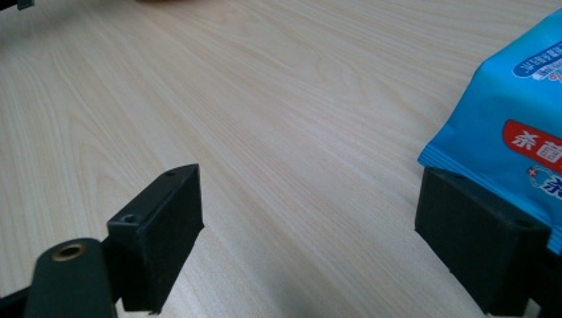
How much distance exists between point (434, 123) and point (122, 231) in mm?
172

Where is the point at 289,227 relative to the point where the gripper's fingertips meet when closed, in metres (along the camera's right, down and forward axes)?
(-0.004, 0.029, 0.036)

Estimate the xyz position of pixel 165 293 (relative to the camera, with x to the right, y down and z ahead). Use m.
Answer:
(-0.029, 0.034, 0.072)

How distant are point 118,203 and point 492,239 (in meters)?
0.184

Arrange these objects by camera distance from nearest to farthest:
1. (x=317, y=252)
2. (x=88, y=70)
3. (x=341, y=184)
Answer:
(x=317, y=252), (x=341, y=184), (x=88, y=70)

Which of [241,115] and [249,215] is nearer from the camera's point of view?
[249,215]

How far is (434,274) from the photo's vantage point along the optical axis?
12.4cm

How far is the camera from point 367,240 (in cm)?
13.8

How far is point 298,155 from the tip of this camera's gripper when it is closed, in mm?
64

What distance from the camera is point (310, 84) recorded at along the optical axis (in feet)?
0.700

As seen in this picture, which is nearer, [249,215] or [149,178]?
[249,215]

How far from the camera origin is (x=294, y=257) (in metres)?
0.138

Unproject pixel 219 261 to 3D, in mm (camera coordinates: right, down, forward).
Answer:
(-31, 51, 143)

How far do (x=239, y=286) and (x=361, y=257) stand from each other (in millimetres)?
58

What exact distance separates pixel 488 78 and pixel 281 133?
0.113m

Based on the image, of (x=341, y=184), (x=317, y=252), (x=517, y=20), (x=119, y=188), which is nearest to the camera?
(x=317, y=252)

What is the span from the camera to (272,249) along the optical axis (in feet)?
0.468

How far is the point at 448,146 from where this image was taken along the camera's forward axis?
127 millimetres

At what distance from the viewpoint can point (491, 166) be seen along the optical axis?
0.374ft

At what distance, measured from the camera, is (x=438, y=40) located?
220 mm

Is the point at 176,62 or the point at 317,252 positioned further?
the point at 176,62

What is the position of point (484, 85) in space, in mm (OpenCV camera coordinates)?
(78, -28, 109)

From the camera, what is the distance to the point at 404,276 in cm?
12.5

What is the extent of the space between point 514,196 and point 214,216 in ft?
0.450

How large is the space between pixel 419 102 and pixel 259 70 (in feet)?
0.402

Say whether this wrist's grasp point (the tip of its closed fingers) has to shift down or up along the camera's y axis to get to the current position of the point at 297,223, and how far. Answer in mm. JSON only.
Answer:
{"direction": "down", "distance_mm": 27}

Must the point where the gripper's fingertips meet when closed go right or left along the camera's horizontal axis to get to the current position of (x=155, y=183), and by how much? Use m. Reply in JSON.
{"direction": "left", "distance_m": 0.045}
